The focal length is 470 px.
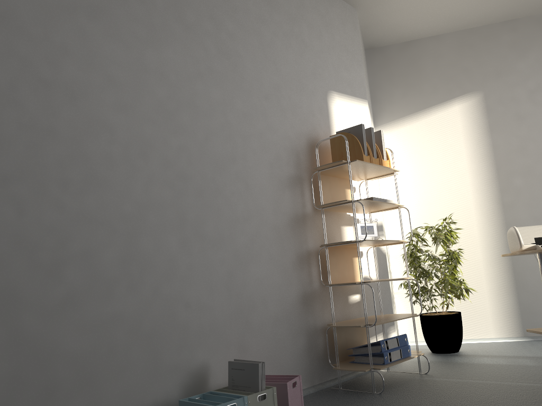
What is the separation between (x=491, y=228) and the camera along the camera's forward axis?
14.2 ft

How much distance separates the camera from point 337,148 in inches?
126

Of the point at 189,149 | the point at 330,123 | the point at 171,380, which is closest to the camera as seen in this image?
the point at 171,380

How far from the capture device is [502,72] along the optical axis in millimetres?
4489

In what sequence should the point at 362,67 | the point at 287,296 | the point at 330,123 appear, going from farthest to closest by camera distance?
the point at 362,67
the point at 330,123
the point at 287,296

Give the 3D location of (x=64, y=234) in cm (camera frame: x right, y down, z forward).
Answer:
(-85, 13, 193)

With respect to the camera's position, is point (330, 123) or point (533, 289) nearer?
point (330, 123)

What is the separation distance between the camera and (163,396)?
2127 millimetres

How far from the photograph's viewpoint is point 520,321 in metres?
4.15

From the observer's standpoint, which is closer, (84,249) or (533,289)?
(84,249)

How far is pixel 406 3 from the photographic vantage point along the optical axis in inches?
162

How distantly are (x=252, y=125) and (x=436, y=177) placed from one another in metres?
2.38

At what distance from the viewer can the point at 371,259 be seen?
361 cm

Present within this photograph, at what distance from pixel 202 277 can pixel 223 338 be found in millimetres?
339

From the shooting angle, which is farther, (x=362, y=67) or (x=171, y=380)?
(x=362, y=67)

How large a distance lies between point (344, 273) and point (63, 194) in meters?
1.92

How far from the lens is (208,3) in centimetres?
279

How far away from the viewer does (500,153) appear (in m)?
4.39

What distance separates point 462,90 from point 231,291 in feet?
10.9

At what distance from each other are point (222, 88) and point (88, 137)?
3.06 feet

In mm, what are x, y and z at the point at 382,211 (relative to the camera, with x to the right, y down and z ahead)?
(807, 59, 3382)

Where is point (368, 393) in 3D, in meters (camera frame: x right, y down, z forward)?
(0.56, 1.10, 2.71)

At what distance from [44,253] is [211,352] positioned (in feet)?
3.15
